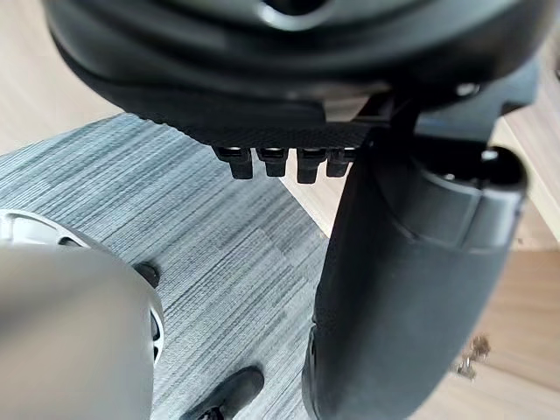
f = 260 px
the spot at pixel (x=175, y=343) z-depth ... 21.1 inches
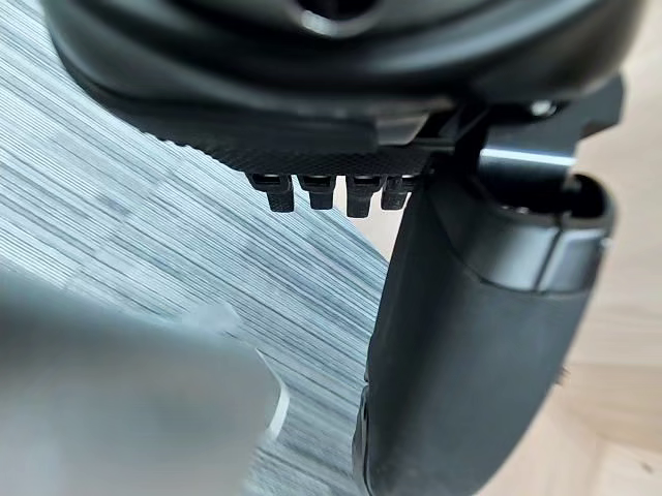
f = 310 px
the spot at pixel (x=283, y=305) z-depth ... 19.7 inches
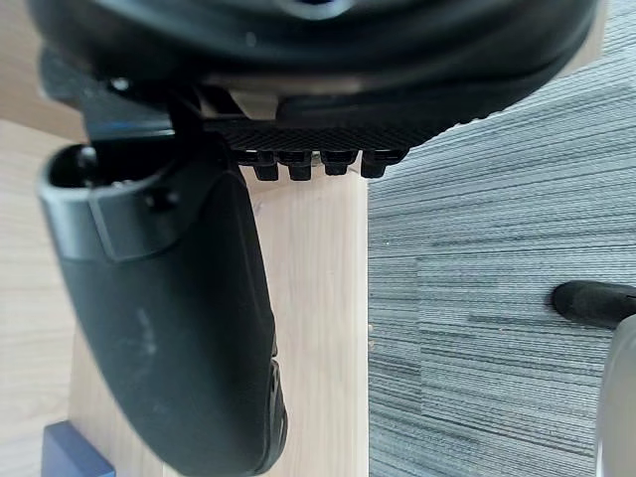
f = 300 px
the spot at pixel (x=549, y=427) z-depth ... 18.9 inches
